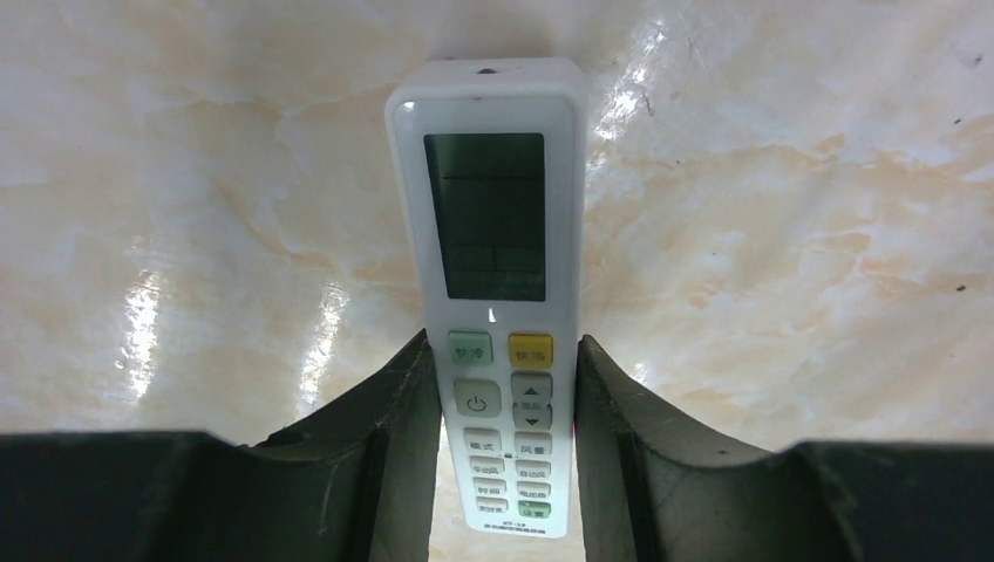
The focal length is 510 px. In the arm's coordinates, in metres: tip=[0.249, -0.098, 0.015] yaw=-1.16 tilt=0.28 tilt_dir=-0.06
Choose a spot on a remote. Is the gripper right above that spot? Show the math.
Remote: pixel (484, 116)
Going straight down, the gripper lands at: (505, 346)
Gap right in the image: about -0.008 m
Gap up in the image: about 0.075 m
Image right, in the arm's axes = (cos(yaw), sin(yaw)) = (cos(-1.16), sin(-1.16)) = (0.399, -0.917)
Image up, in the arm's axes = (-sin(yaw), cos(yaw)) = (0.917, 0.399)
Move = gap right * image right + gap up * image up = -0.008 * (0.399, -0.917) + 0.075 * (0.917, 0.399) = (0.066, 0.037) m
New position = tip + move = (0.249, -0.098) + (0.066, 0.037) = (0.315, -0.061) m
Distance to move = sqrt(0.066^2 + 0.037^2) = 0.076 m
Lined up (within 0.02 m)? 0.076 >= 0.02, so no
